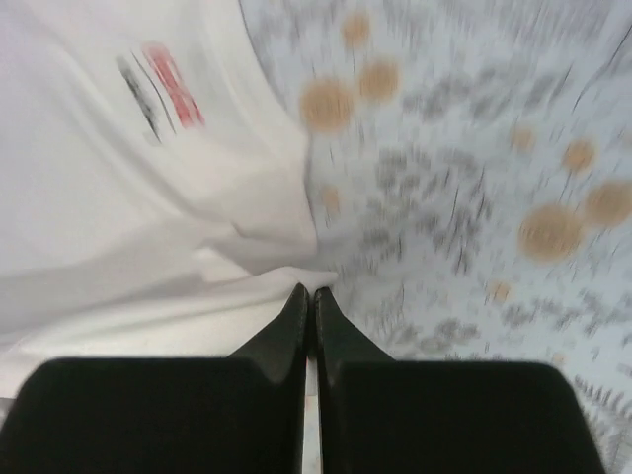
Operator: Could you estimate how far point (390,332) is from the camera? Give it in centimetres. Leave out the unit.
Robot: 29.6
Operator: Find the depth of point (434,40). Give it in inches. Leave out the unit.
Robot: 9.8
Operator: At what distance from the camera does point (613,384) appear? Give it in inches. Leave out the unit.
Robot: 10.7
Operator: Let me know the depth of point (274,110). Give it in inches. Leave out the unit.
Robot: 10.9
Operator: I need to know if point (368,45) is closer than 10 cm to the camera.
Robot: nope
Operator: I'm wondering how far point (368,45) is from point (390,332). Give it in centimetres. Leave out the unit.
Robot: 20.4
